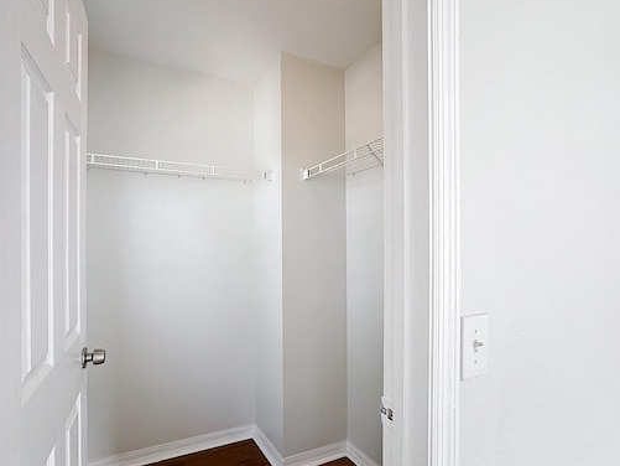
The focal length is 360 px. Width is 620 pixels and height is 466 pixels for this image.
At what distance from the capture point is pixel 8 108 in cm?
53

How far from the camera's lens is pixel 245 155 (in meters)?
2.42

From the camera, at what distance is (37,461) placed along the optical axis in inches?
24.4

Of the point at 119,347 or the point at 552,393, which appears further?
the point at 119,347

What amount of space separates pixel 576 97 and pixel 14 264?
1.21 m

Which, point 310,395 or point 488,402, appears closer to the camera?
point 488,402

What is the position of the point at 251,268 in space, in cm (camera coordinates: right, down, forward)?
(-40, 24, 240)

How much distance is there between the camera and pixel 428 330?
663 millimetres

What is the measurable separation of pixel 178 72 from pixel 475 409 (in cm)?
235

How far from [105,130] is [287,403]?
190cm

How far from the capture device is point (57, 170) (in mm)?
805

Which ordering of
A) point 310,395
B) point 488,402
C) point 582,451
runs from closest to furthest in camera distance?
point 488,402 < point 582,451 < point 310,395

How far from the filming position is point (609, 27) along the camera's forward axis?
97 centimetres

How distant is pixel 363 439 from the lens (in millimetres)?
2082

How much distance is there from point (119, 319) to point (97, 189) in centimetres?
76

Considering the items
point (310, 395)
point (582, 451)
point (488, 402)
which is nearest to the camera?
point (488, 402)

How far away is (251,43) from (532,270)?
6.14ft

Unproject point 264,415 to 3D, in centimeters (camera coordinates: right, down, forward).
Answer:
(-30, 118, 223)

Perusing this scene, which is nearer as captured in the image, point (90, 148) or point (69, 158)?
point (69, 158)

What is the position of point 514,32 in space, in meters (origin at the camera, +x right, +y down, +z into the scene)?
(0.42, -0.41, 0.79)

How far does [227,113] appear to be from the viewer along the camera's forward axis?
238cm

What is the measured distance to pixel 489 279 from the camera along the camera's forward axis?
727mm

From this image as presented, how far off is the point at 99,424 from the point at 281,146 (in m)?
1.91
